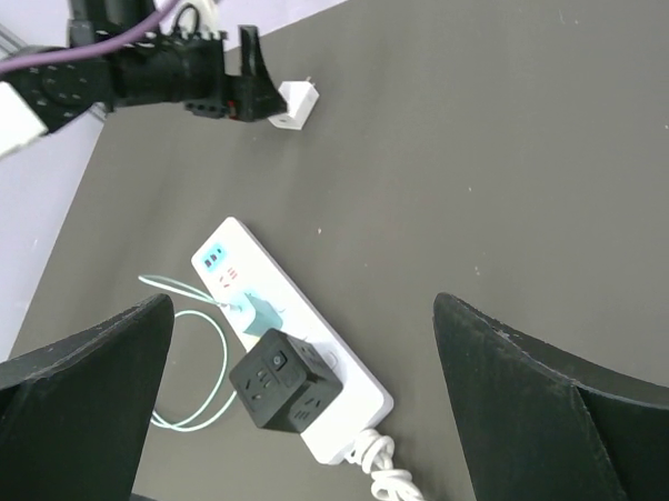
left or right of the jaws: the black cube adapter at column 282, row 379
Left
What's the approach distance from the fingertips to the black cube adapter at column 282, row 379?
5.7 cm
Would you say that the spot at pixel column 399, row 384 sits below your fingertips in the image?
Yes
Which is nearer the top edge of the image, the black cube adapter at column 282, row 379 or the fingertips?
The fingertips
